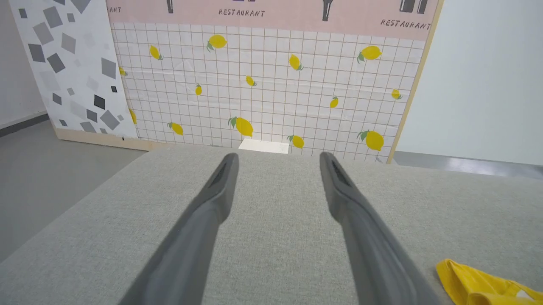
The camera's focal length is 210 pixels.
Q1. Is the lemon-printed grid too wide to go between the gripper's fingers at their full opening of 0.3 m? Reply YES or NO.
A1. YES

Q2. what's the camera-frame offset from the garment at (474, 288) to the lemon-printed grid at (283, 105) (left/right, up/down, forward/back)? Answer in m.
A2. left by 0.136 m, up by 0.310 m and forward by 0.717 m

